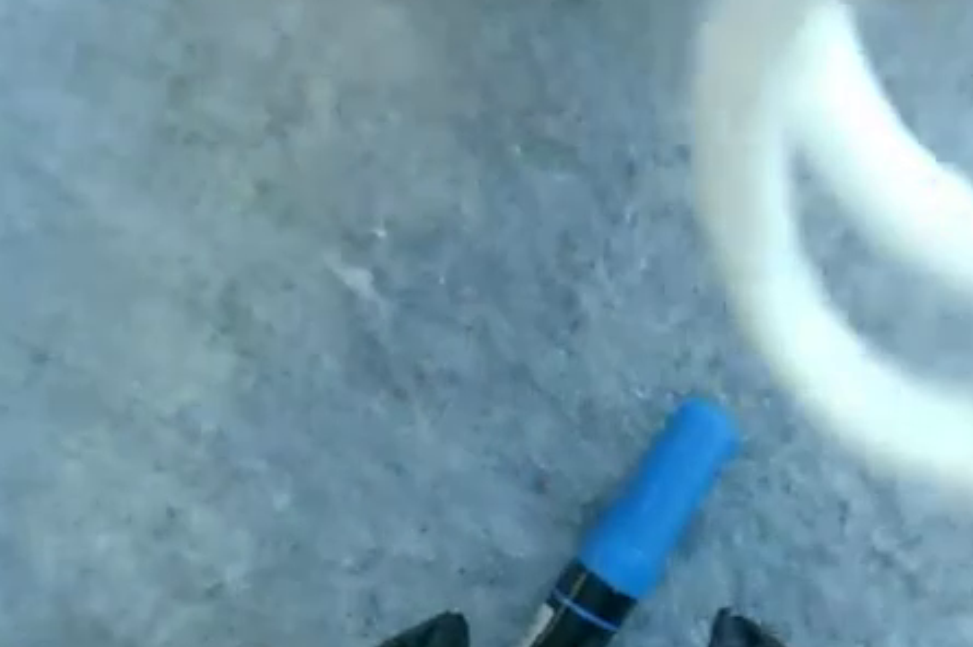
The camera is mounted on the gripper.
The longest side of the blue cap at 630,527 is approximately 2.7 cm.
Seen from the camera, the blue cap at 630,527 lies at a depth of 12.4 cm.
